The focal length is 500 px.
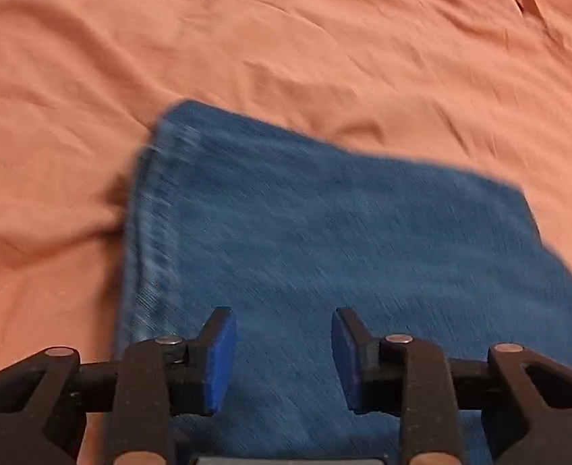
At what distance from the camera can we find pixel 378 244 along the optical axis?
270mm

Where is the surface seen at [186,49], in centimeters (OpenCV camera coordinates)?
(-7.5, -13.5, 35.1)

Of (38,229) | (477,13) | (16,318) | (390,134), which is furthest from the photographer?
(477,13)

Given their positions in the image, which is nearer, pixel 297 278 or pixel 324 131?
pixel 297 278

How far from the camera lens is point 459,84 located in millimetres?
528

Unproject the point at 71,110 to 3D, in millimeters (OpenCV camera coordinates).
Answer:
(-130, -72, 275)

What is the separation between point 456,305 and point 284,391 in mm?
109

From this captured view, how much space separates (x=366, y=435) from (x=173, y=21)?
33.8 cm

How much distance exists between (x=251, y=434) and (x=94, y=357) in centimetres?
7.3

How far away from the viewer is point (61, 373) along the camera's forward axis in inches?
3.36

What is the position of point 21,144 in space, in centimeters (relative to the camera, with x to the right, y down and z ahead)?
(-14.5, -4.7, 24.5)

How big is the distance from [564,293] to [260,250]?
0.715 feet

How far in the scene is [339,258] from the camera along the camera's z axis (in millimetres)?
253

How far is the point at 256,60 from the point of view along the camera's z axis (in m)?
0.38

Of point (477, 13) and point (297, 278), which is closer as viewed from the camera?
point (297, 278)

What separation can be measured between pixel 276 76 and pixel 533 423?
1.144ft

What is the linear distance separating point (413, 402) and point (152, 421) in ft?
0.14

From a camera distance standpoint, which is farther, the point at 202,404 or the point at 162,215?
the point at 162,215

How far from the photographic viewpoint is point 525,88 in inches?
23.27

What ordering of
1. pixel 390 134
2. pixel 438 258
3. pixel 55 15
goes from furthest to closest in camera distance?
pixel 390 134 → pixel 55 15 → pixel 438 258

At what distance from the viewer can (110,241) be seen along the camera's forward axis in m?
0.23

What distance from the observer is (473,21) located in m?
0.70

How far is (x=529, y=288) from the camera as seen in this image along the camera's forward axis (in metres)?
0.29
